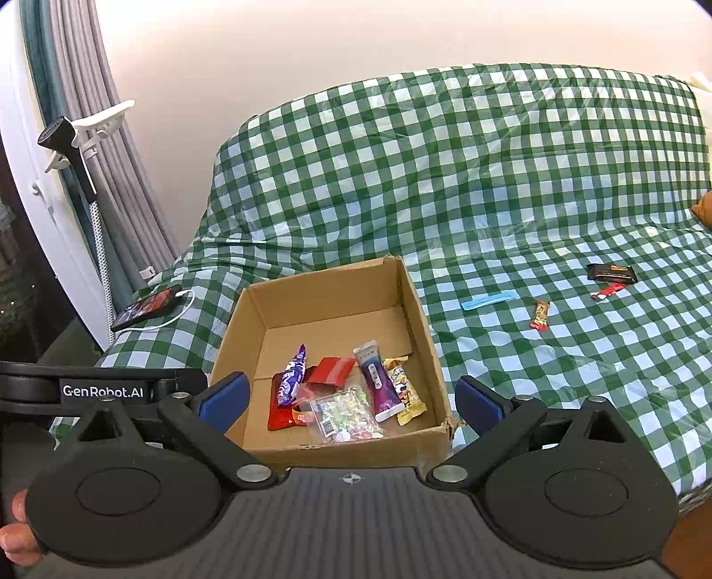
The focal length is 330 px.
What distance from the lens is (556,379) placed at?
40.5 centimetres

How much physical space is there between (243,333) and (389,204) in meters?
0.43

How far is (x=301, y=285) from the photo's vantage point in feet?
1.92

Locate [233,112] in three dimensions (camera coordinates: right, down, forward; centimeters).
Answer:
(-35.7, -55.9, 84.3)

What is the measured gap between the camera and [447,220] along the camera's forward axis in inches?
28.85

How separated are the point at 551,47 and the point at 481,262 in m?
0.69

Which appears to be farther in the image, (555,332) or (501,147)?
(501,147)

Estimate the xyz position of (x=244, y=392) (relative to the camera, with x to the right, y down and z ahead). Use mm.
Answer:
(-44, 38, 126)

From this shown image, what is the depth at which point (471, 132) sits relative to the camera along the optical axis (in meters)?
0.65

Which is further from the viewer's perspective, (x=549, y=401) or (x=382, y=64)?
(x=382, y=64)

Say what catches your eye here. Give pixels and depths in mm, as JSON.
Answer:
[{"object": "red stick", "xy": [608, 292], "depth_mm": 515}, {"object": "small brown bar", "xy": [541, 314], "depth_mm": 527}, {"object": "yellow snack", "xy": [407, 392], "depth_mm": 418}, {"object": "blue strip", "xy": [487, 301], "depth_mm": 596}, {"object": "white rack", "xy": [106, 119], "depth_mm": 552}, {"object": "open cardboard box", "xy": [418, 321], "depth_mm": 439}]

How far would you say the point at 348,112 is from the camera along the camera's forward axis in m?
0.68

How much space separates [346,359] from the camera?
51.7 centimetres

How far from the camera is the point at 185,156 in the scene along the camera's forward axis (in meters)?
0.93

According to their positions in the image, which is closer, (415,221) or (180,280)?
(180,280)

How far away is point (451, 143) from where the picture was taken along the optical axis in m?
0.67

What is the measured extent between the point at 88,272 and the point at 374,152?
1.04 m

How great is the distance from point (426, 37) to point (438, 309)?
2.366 ft
